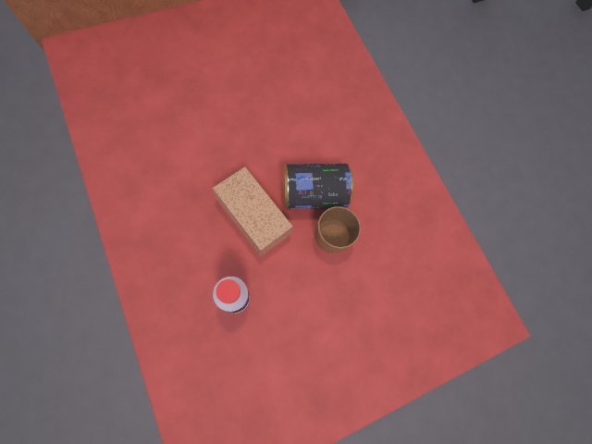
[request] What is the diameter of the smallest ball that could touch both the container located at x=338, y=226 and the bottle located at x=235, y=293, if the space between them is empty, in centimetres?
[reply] 13 cm.
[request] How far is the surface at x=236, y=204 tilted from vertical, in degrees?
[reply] 90°.
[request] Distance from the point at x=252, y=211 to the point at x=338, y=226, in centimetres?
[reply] 15 cm.
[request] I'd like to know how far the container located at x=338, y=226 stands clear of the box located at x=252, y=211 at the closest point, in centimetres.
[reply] 4 cm.
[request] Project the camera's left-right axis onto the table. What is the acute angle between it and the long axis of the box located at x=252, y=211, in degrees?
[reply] 51°.
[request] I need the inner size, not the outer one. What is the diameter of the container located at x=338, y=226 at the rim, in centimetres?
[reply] 6 cm.
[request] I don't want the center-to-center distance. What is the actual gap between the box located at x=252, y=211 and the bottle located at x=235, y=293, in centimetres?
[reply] 5 cm.
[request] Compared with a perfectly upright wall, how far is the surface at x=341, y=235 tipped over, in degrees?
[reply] 90°.
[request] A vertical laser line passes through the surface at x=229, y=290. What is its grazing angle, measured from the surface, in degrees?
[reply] 90°.
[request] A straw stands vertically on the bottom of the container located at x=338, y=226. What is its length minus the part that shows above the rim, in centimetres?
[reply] 5 cm.
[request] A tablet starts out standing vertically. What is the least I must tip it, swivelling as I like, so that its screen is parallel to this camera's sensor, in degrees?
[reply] 73°.
